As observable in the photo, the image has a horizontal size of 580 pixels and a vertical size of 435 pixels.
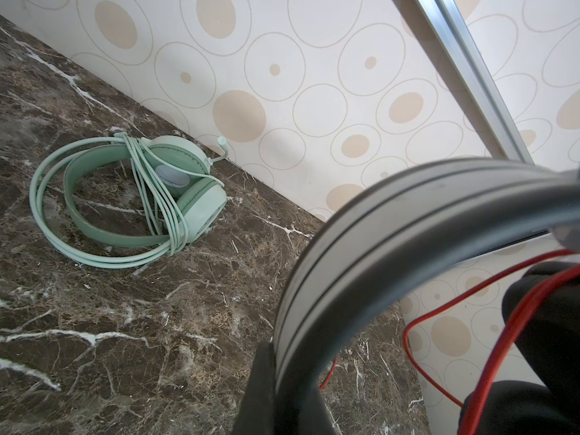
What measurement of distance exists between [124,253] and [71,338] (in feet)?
0.342

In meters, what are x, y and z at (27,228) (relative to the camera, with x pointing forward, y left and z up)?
(0.268, 0.304, -0.012)

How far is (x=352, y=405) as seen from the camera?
49.4 cm

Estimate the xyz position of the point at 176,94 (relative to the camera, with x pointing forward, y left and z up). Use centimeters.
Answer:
(44.4, 21.2, 21.3)

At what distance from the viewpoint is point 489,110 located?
42.8 cm

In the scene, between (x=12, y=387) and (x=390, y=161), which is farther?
(x=390, y=161)

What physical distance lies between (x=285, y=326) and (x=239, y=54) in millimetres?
436

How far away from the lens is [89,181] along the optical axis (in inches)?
13.10

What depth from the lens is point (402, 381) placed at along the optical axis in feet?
2.119

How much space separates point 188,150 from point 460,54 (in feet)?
1.374

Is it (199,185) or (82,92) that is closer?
(199,185)

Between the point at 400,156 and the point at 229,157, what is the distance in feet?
1.254

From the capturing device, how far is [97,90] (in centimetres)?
39.8

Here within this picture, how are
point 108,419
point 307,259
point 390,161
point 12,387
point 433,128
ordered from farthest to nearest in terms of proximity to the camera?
point 390,161, point 433,128, point 108,419, point 12,387, point 307,259

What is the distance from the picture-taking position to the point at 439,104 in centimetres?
45.6

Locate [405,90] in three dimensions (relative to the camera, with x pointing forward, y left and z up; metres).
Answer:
(0.439, -0.203, 0.209)

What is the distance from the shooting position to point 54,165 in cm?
31.0

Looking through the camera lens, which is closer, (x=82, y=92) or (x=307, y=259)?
(x=307, y=259)

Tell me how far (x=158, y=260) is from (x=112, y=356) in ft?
0.401

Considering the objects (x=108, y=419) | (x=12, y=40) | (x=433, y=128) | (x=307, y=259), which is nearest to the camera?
(x=307, y=259)

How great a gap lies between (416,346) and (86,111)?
3.320 ft

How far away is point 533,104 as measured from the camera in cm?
45.2

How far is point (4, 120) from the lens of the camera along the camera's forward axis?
0.965 ft
